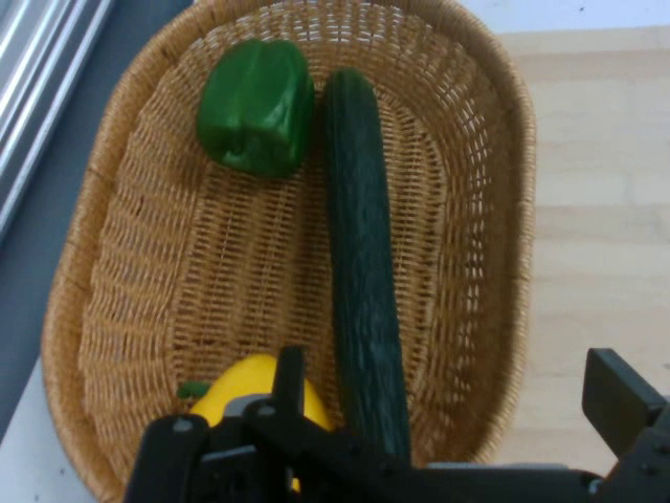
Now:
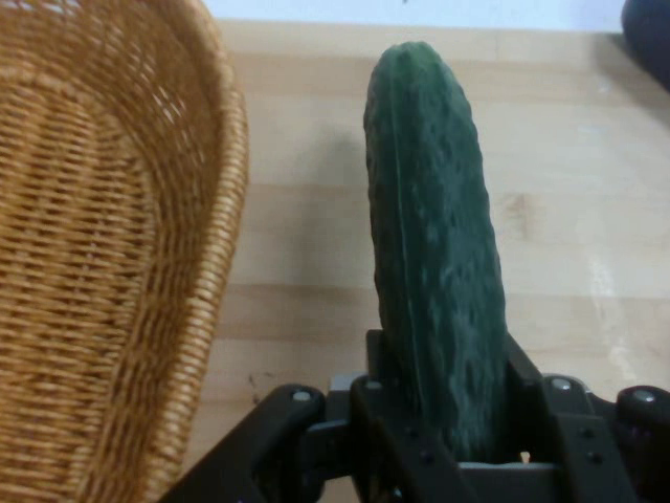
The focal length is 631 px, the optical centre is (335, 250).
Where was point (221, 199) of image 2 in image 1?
[528, 147]
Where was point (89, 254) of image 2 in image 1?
[409, 193]
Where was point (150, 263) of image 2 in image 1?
[448, 197]
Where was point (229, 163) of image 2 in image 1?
[528, 127]
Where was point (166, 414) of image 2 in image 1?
[523, 259]
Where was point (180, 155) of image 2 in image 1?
[457, 128]
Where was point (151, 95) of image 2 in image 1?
[431, 92]
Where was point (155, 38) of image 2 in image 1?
[445, 56]
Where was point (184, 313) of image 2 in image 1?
[520, 209]
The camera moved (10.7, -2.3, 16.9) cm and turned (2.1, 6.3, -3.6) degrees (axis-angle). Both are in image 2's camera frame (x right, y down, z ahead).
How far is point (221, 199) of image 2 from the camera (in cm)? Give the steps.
In image 1: (528, 147)
Lens distortion: small
Without the rotation = (528, 147) rotated by (-2.1, -6.3, 3.6) degrees = (459, 183)
Parallax in x = 459 − 221 = 238 px
Pixels from centre = 459 − 335 = 124 px
Depth = (focal length × move right − pixels from centre × move ahead) ÷ parallax = (631 × 10.7 − 124 × 16.9) ÷ 238 = (6751.7 − 2095.6) ÷ 238 = 4656.1 ÷ 238 = 19.6 cm
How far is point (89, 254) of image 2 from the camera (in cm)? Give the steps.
In image 1: (409, 193)
Lens distortion: small
Without the rotation = (409, 193) rotated by (-2.1, -6.3, 3.6) degrees = (342, 219)
Parallax in x = 342 − 89 = 253 px
Pixels from centre = 342 − 335 = 7 px
Depth = (focal length × move right − pixels from centre × move ahead) ÷ parallax = (631 × 10.7 − 7 × 16.9) ÷ 253 = (6751.7 − 118.3) ÷ 253 = 6633.4 ÷ 253 = 26.2 cm
